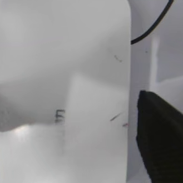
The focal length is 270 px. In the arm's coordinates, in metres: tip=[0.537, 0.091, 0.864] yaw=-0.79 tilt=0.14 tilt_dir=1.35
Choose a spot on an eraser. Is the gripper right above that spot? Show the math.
Eraser: pixel (60, 41)
Where the gripper would land: (61, 110)
Offset right in the picture: about 0.000 m
Offset up in the picture: about 0.031 m
Picture right, in the arm's axes = (cos(yaw), sin(yaw)) = (cos(-0.79), sin(-0.79)) = (0.704, -0.710)
Picture up, in the arm's axes = (-sin(yaw), cos(yaw)) = (0.710, 0.704)
Move = offset right * picture right + offset up * picture up = 0.000 * (0.704, -0.710) + 0.031 * (0.710, 0.704) = (0.022, 0.022) m
Goal = tip + move = (0.537, 0.091) + (0.022, 0.022) = (0.559, 0.113) m
Distance to move = sqrt(0.022^2 + 0.022^2) = 0.031 m
Lined up (within 0.02 m)? 0.031 >= 0.02, so no
